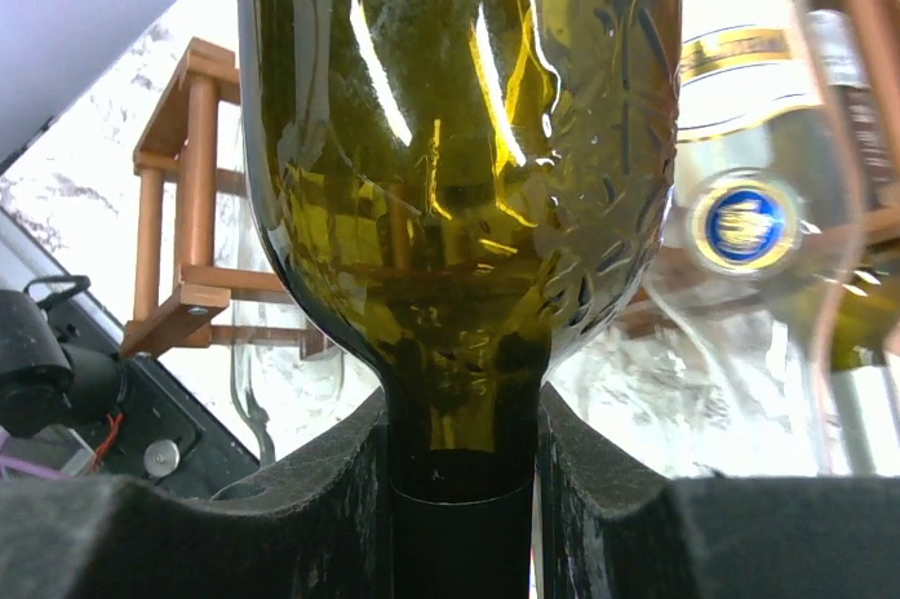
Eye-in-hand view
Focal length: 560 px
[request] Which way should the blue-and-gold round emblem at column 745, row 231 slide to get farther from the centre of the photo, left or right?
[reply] Right
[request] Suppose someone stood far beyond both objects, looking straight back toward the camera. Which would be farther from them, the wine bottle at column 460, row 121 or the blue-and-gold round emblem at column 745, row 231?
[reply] The wine bottle
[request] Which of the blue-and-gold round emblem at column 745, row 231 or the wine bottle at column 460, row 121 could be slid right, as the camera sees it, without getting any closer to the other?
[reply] The blue-and-gold round emblem
